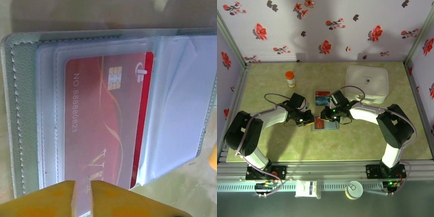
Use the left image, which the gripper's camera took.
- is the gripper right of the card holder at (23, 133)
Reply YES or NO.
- YES.
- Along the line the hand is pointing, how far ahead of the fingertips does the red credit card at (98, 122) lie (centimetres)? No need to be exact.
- Around 3 centimetres forward.
